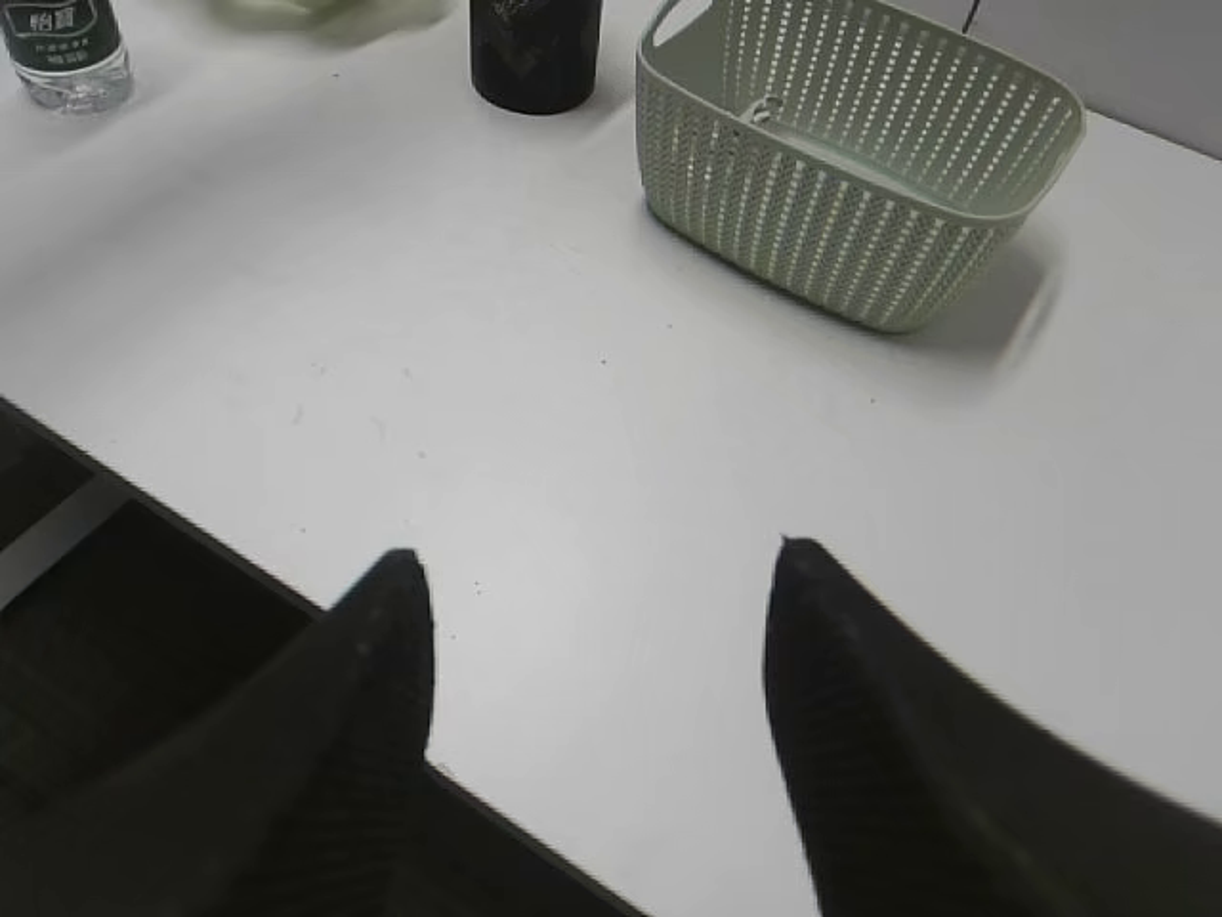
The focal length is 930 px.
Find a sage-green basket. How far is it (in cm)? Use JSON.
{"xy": [858, 184], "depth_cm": 40.2}
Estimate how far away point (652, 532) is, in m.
0.39
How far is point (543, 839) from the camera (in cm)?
30.9
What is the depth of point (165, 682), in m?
1.04
